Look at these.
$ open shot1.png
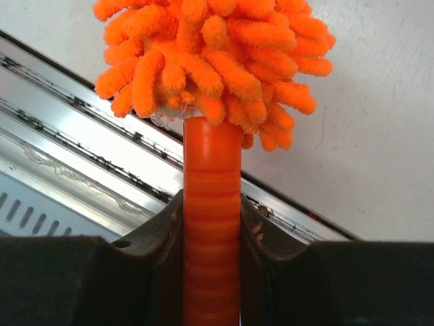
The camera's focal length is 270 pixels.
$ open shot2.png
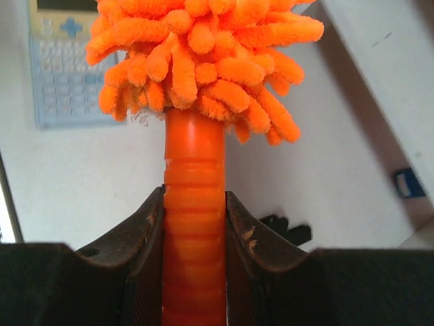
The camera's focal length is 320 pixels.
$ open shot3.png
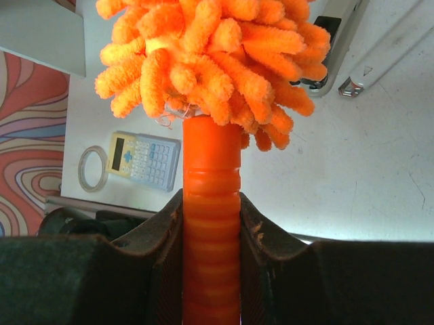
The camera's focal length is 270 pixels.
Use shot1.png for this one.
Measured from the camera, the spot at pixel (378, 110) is 22.1 centimeters away.
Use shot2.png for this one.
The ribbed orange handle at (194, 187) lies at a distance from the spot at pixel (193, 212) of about 0.9 centimeters.
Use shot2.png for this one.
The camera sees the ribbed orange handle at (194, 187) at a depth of 11.8 centimeters.
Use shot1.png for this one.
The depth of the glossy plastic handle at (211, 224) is 10.7 centimeters.
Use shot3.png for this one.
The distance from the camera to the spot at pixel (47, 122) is 64.9 centimeters.
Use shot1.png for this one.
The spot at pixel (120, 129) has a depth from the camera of 21.0 centimeters.
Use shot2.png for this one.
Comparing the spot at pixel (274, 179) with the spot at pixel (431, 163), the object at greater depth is the spot at pixel (274, 179).
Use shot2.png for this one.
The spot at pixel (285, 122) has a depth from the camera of 12.6 centimeters.
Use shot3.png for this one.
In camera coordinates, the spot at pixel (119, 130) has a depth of 51.6 centimeters.
